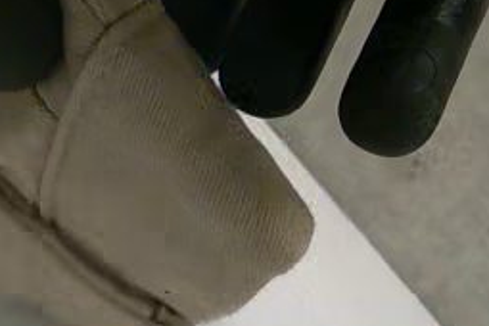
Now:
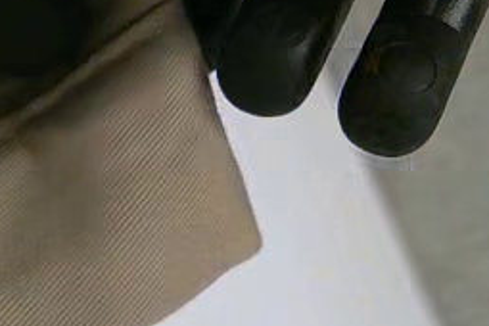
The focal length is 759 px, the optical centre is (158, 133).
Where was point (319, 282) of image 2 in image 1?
out of view
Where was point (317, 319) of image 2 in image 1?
out of view
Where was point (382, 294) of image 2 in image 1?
out of view
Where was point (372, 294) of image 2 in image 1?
out of view
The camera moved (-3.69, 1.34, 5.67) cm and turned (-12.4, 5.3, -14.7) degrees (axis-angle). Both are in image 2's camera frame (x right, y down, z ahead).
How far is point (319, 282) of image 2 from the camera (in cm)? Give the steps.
Same point in image 1: out of view, so can't triangulate
Depth by eye ≈ 45.9 cm
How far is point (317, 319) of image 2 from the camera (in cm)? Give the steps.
Same point in image 1: out of view, so can't triangulate
Depth by eye ≈ 43.6 cm
